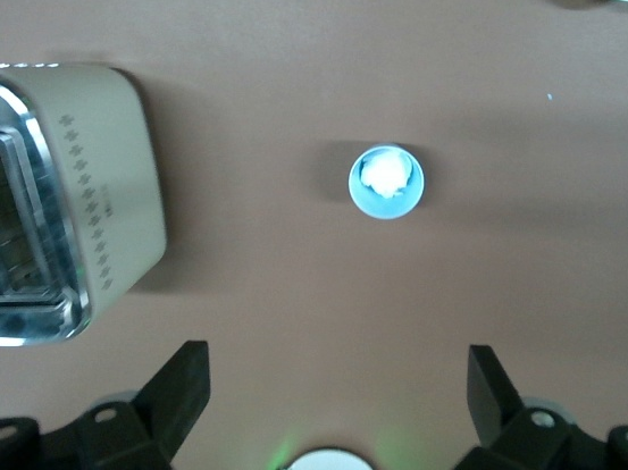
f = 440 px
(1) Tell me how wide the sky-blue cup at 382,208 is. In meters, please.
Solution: 0.083 meters.
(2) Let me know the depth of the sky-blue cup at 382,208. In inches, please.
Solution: 19.6 inches.
